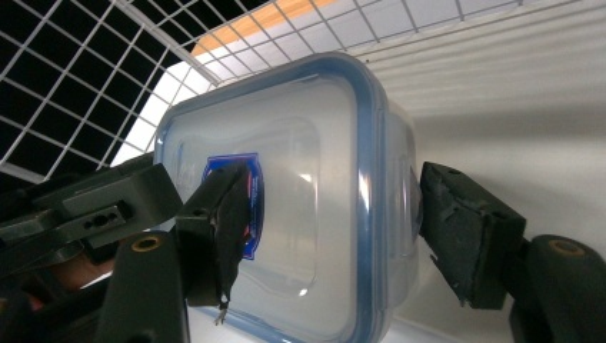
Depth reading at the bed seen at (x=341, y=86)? Bed not visible
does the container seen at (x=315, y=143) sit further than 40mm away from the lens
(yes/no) Yes
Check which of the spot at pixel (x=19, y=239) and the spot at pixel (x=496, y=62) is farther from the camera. The spot at pixel (x=496, y=62)
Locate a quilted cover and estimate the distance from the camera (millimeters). No quilted cover in view
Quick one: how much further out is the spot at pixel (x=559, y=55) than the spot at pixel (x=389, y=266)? 56mm
